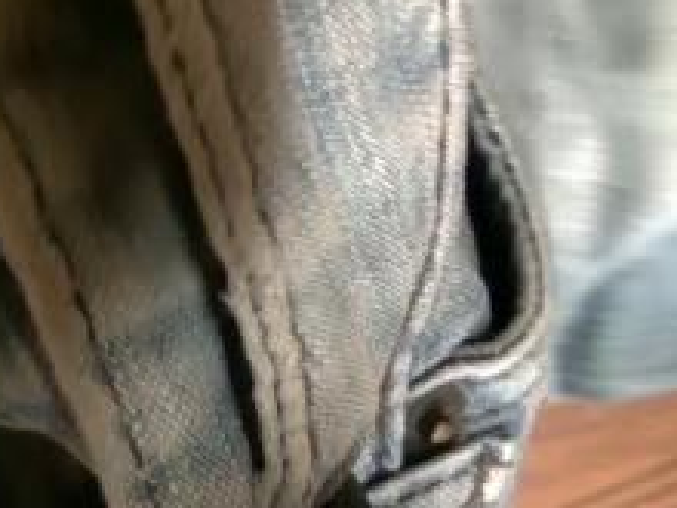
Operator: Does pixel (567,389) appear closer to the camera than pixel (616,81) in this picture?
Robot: No.
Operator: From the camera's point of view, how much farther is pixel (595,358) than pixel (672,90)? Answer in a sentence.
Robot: That's about 47 mm.
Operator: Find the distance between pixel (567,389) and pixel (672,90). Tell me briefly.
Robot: Straight line: 103 mm.
